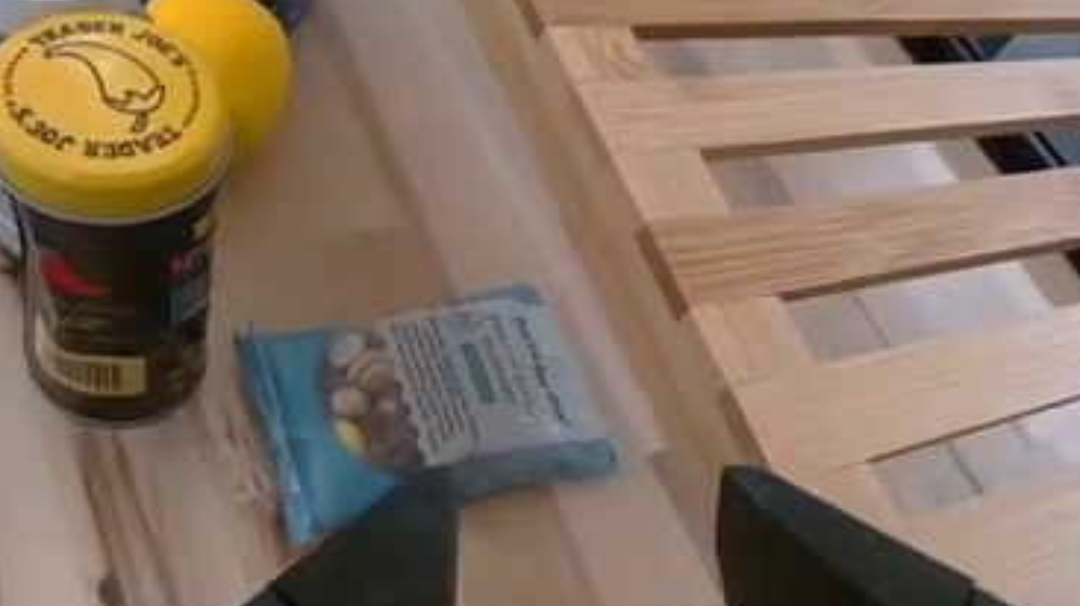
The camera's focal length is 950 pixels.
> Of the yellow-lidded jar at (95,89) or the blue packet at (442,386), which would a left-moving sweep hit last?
The yellow-lidded jar
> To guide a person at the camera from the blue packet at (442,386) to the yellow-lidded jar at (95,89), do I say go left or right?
Left
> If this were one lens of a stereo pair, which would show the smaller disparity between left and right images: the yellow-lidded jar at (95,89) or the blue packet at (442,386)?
The blue packet
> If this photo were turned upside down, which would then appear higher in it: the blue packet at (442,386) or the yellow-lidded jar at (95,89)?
The blue packet
